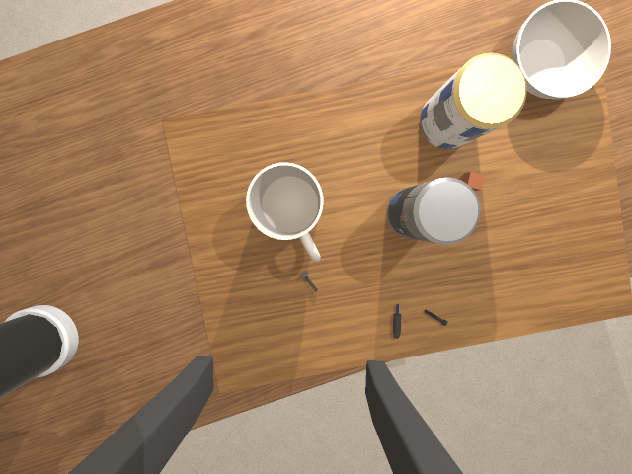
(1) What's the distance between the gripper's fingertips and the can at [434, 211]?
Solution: around 0.23 m
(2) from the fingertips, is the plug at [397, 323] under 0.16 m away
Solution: no
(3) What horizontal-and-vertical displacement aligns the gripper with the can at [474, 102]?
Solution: right 0.17 m, up 0.17 m
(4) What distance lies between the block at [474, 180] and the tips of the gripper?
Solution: around 0.38 m
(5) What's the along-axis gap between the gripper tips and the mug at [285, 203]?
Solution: around 0.30 m
